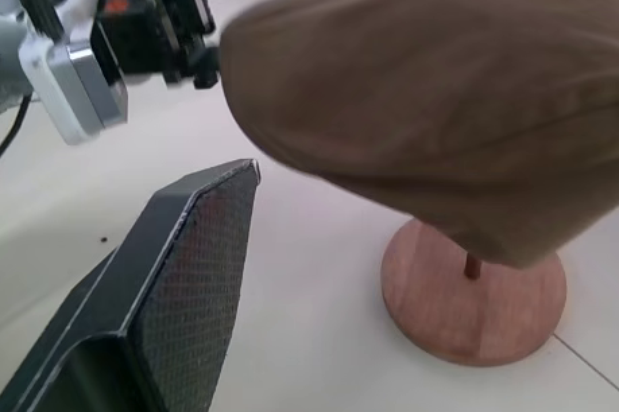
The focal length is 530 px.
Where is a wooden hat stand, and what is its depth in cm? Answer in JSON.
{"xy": [475, 295], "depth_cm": 39.7}
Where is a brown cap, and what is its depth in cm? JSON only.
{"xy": [480, 92], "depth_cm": 21.3}
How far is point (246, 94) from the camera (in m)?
0.254
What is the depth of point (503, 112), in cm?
21.0
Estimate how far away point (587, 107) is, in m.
0.204
